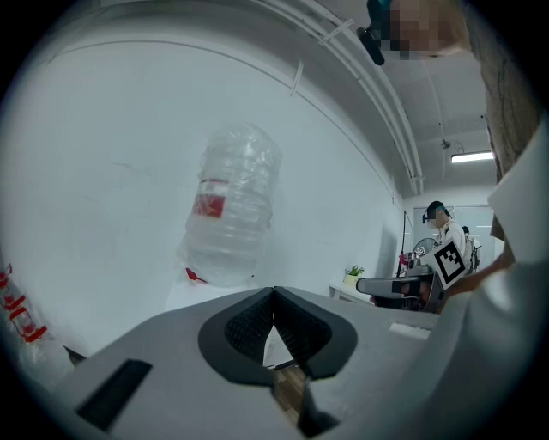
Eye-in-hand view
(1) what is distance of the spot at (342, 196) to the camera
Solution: 1.008 meters or so.
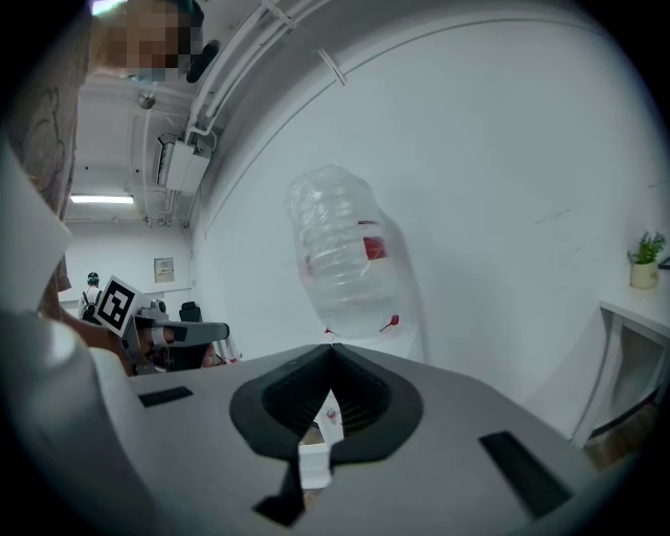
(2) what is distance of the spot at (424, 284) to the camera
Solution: 0.485 meters or so.
